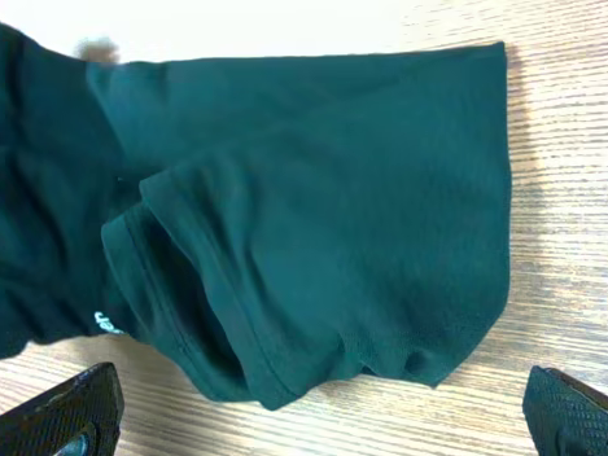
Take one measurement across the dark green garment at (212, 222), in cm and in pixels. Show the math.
True size ≈ 18.3 cm
Edges: (201, 390), (224, 60)
Size in the image = √((224 - 201)² + (390 - 60)²) = 331 px
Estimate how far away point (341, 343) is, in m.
0.192
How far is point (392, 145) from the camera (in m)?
0.190
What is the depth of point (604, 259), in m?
0.172
